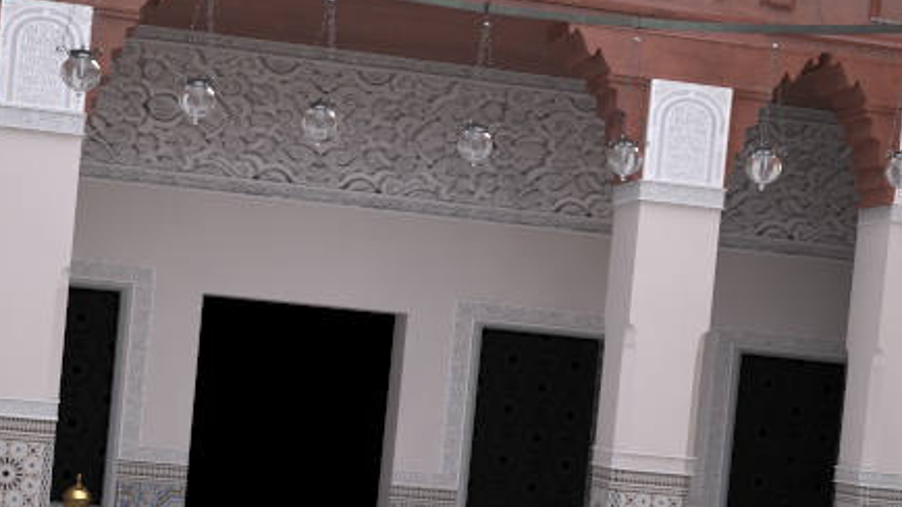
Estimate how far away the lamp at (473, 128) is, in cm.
418.3
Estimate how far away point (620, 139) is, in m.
4.151
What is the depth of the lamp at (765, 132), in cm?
411.9
